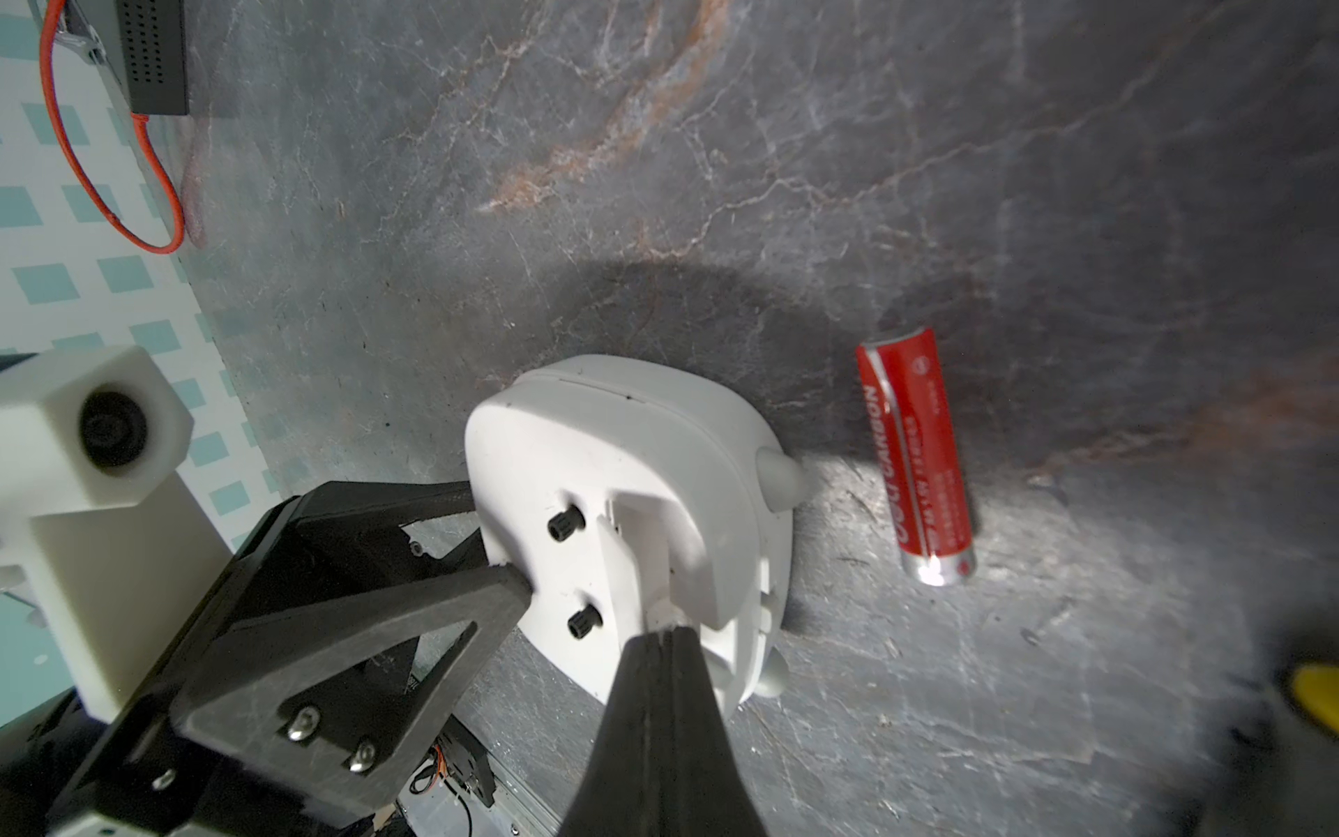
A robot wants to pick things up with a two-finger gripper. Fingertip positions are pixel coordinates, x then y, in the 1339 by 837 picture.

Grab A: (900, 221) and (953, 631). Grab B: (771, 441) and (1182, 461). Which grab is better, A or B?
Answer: A

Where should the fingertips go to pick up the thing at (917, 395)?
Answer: [[835, 453], [1033, 440]]

